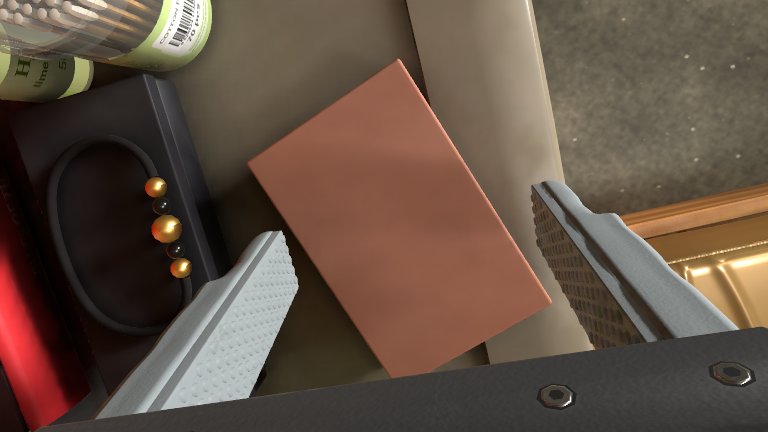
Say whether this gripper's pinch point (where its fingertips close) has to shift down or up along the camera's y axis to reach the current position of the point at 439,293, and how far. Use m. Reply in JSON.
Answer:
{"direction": "down", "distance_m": 0.023}

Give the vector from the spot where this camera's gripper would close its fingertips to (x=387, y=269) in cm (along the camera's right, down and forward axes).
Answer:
(-0.8, 1.4, 2.3)

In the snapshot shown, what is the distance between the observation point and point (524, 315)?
0.205 m

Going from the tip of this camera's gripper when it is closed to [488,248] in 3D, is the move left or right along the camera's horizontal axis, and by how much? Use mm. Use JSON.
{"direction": "right", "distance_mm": 32}

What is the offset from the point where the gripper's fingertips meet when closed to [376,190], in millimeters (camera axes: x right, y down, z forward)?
(-12, -18, 18)

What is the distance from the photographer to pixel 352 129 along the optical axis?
0.656 feet

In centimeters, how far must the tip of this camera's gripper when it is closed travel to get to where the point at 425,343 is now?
5.2

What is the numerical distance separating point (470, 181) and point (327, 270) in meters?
0.068

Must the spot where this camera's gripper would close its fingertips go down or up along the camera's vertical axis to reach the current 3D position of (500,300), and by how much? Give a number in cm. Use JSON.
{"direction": "down", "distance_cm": 2.6}

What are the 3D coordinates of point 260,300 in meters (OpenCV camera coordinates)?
(-0.038, 0.026, 0.156)

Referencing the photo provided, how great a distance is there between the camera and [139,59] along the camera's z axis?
0.641 ft

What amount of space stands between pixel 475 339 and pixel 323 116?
0.108 metres

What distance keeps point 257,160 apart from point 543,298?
12.7cm

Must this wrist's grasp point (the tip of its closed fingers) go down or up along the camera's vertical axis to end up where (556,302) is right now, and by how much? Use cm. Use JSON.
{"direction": "down", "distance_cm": 3.1}

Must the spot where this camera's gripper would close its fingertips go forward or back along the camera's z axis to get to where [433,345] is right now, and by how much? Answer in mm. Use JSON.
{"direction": "forward", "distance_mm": 26}

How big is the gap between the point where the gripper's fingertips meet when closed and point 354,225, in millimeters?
30

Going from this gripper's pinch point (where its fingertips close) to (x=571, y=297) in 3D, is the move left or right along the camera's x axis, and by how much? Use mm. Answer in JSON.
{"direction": "right", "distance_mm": 43}

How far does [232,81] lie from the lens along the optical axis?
23.0cm

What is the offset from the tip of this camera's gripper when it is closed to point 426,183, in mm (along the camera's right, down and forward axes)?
(8, -21, 15)

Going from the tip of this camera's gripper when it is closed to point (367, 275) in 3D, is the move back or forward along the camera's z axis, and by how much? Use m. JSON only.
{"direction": "forward", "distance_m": 0.024}
